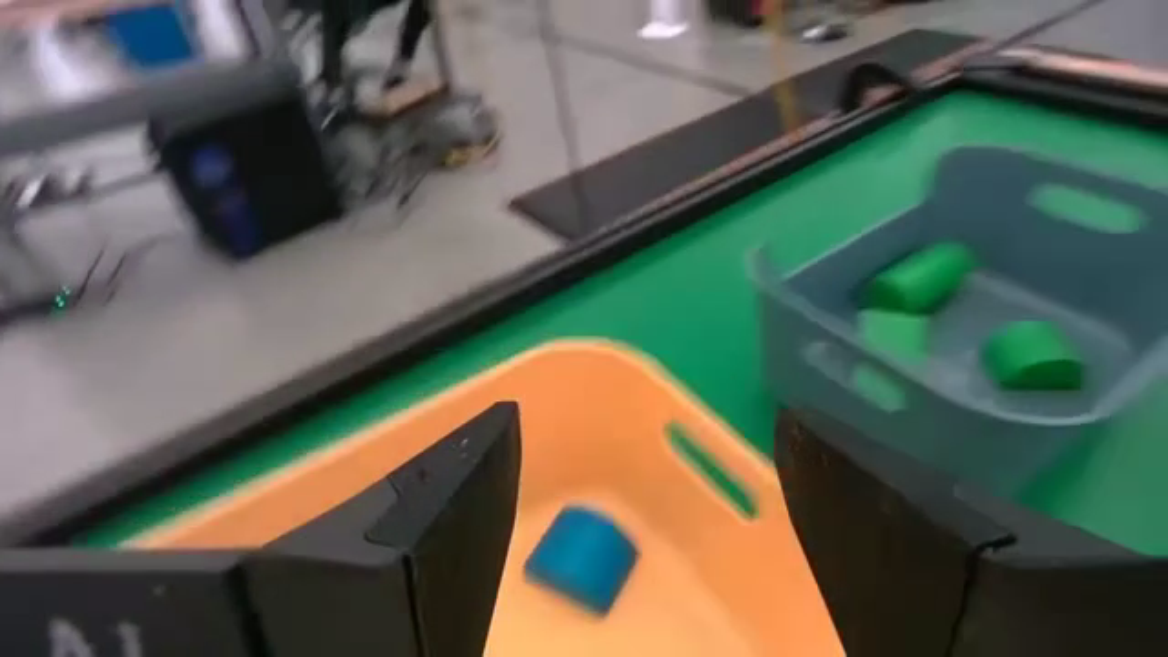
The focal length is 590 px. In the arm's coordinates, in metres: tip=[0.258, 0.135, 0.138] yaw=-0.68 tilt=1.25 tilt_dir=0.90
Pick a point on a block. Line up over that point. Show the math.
Block: at (579, 546)
Going straight down, the gripper lands: below the image
Gap right in the image ≈ -0.019 m
Gap up in the image ≈ 0.062 m
Image right, in the arm's axes = (cos(yaw), sin(yaw)) = (cos(-0.68), sin(-0.68)) = (0.778, -0.629)
Image up, in the arm's axes = (-sin(yaw), cos(yaw)) = (0.629, 0.778)
Move = gap right × image right + gap up × image up = -0.019 × (0.778, -0.629) + 0.062 × (0.629, 0.778) = (0.024, 0.060) m
Target = tip + move = (0.258, 0.135) + (0.024, 0.060) = (0.282, 0.195) m
Length of the move = √(0.024² + 0.060²) = 0.065 m
Lined up before moving (within 0.02 m)? 0.065 ≥ 0.02, so no
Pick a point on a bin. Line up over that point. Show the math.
Bin: at (621, 420)
Going straight down, the gripper lands: below the image
Gap right in the image ≈ 0.000 m
Gap up in the image ≈ 0.097 m
Image right, in the arm's axes = (cos(yaw), sin(yaw)) = (cos(-0.68), sin(-0.68)) = (0.778, -0.629)
Image up, in the arm's axes = (-sin(yaw), cos(yaw)) = (0.629, 0.778)
Move = gap right × image right + gap up × image up = 0.000 × (0.778, -0.629) + 0.097 × (0.629, 0.778) = (0.061, 0.075) m
Target = tip + move = (0.258, 0.135) + (0.061, 0.075) = (0.319, 0.210) m
Length of the move = √(0.061² + 0.075²) = 0.097 m
Lined up before moving (within 0.02 m)? 0.097 ≥ 0.02, so no
